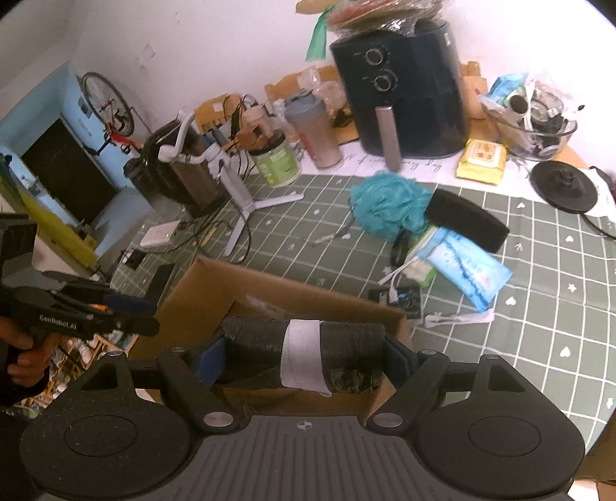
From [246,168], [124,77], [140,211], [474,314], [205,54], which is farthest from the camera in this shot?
[140,211]

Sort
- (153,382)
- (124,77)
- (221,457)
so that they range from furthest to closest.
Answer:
(124,77)
(153,382)
(221,457)

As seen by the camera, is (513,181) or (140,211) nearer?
(513,181)

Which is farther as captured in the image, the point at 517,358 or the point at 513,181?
the point at 513,181

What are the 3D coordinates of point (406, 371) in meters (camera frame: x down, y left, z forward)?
(0.037, -0.037, 0.095)

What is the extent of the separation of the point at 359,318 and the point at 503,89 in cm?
51.5

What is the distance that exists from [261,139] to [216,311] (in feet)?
1.355

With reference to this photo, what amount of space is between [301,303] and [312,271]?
219 mm

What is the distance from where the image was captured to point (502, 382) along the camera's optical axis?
0.071m

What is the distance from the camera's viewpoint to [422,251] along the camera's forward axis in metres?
0.383

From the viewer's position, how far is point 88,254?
2.549 meters

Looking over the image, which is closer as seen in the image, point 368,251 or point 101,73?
point 368,251

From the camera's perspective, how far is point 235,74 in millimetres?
1062

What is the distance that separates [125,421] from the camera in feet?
0.162

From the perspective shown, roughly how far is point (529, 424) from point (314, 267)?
0.445m

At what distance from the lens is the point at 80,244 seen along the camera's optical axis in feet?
8.003

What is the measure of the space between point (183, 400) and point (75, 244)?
11.033ft

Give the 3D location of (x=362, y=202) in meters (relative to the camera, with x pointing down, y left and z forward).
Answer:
(-0.102, -0.089, 0.430)

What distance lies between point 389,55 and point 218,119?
1.187 m

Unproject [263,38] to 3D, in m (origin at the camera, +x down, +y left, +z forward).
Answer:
(-0.884, 0.160, 0.843)

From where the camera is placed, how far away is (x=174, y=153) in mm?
488

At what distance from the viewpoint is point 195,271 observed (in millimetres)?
334

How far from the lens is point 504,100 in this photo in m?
0.370
